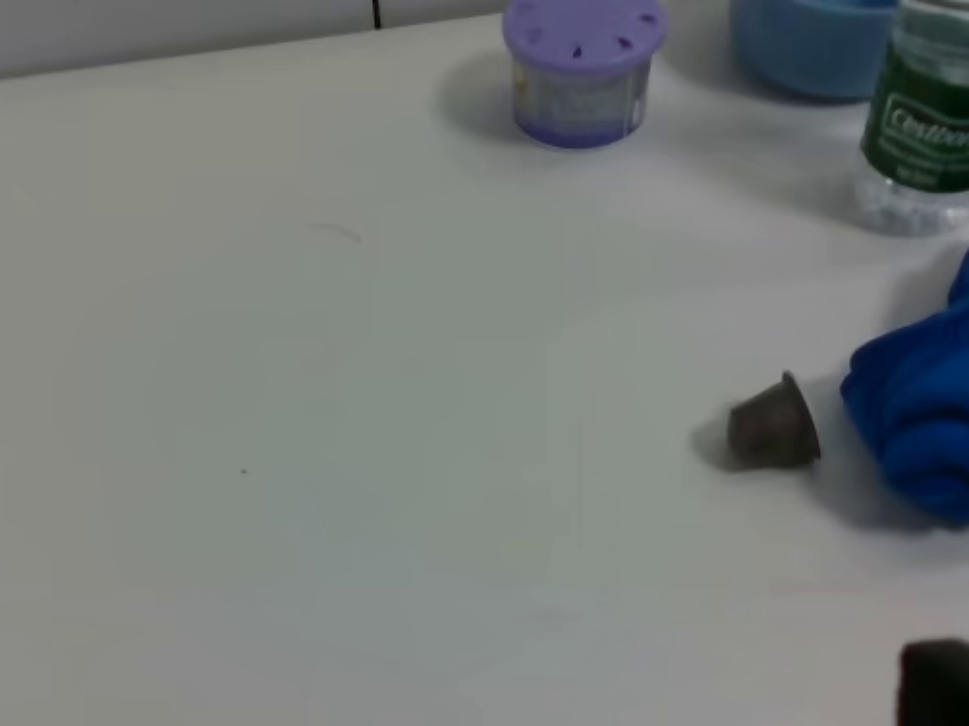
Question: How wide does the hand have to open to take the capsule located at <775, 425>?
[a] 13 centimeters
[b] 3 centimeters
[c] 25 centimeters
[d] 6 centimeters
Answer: b

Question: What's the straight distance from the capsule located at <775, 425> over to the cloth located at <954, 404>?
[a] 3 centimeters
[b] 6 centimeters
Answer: b

